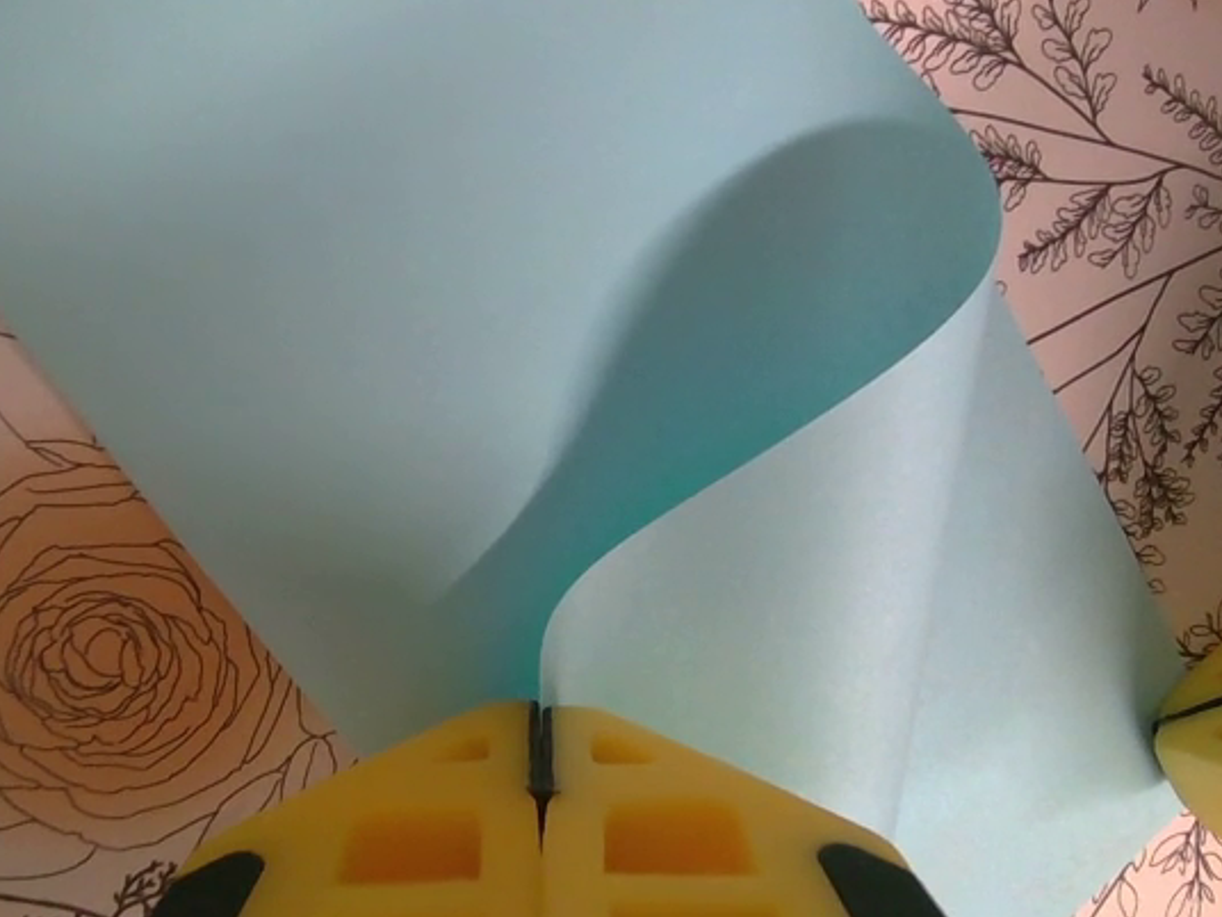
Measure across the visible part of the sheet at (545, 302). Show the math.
Actual size ≈ 9.9 cm
Edge pixels: (213, 575), (874, 33)
Size in the image = √((874 − 213)² + (575 − 33)²) = 855 px
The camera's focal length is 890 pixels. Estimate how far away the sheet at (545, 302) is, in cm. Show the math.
Distance = focal length × actual size ÷ size in the image = 890 × 9.9 ÷ 855 = 10.3 cm
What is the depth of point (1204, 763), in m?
0.118
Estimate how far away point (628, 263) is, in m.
0.101
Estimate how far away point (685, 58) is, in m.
0.100
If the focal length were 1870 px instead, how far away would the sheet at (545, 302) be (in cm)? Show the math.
Distance = focal length × actual size ÷ size in the image = 1870 × 9.9 ÷ 855 = 21.7 cm
